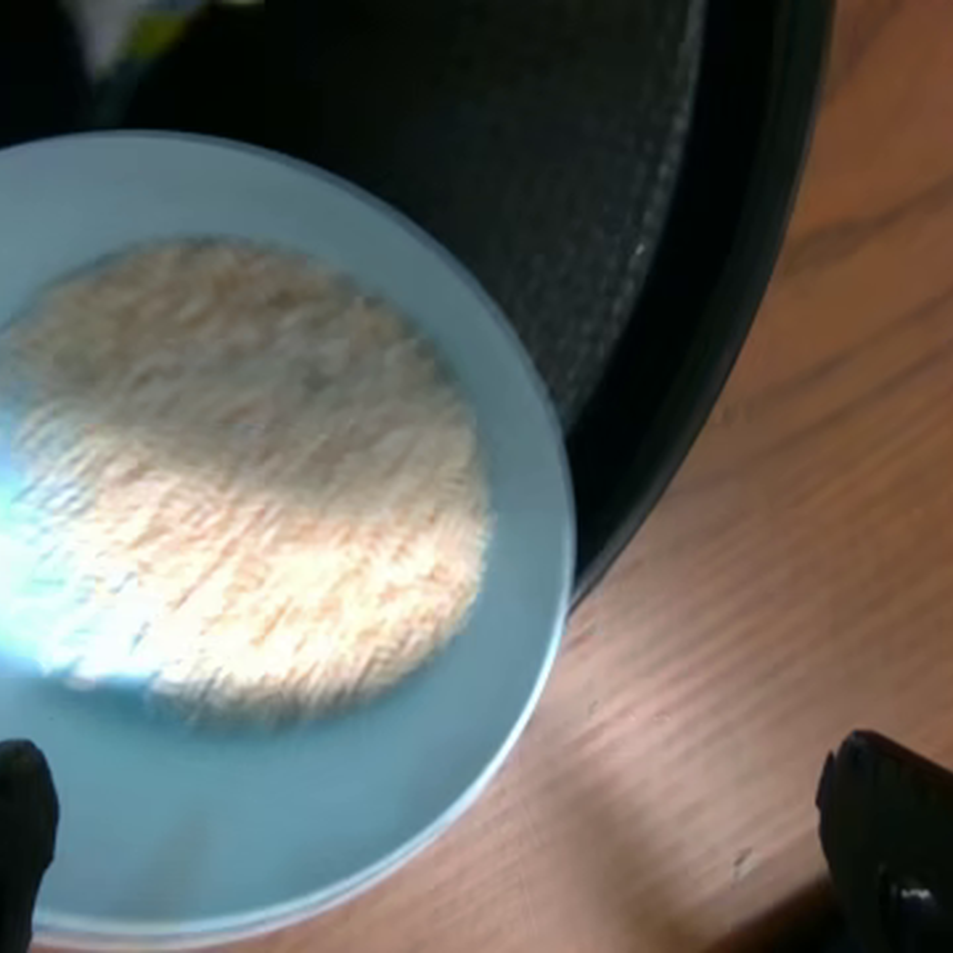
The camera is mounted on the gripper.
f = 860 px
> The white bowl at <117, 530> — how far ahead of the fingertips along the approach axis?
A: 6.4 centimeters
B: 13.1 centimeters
A
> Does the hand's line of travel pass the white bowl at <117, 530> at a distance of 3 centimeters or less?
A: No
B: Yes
A
